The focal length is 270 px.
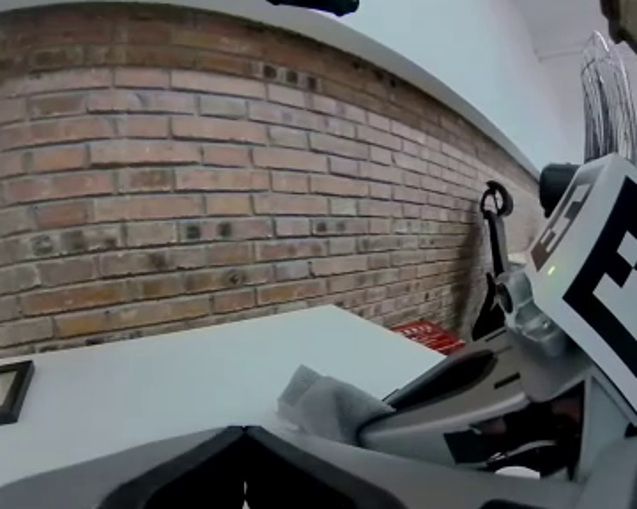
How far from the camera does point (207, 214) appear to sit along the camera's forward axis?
1.878ft

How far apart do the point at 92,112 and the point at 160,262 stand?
0.356m

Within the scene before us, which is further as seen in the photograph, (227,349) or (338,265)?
(338,265)

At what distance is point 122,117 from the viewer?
17.18 inches

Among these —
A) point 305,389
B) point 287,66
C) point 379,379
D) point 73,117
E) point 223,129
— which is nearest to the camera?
point 305,389

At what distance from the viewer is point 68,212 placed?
379 mm

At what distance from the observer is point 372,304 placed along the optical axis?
97.3 centimetres

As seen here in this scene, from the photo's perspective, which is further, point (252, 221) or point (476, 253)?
point (476, 253)

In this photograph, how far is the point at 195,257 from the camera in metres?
0.560

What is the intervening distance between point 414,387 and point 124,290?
1.826 feet

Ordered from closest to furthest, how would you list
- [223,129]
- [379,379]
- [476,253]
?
[379,379], [223,129], [476,253]

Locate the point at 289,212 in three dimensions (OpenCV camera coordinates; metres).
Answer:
(-0.075, -0.111, 0.713)

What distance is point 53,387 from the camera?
170mm

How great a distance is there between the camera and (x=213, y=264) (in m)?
0.589

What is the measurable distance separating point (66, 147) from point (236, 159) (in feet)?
1.226

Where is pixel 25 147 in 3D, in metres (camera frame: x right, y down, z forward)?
(-0.537, -0.245, 0.312)

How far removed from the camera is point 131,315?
0.472m

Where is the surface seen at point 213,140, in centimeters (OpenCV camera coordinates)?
(-22.7, -27.1, 56.8)

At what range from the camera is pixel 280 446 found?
78 millimetres

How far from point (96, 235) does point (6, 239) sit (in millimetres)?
193

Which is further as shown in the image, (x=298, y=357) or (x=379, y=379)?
(x=298, y=357)

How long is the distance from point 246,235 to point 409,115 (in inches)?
32.14

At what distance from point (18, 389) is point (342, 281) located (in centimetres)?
81.8
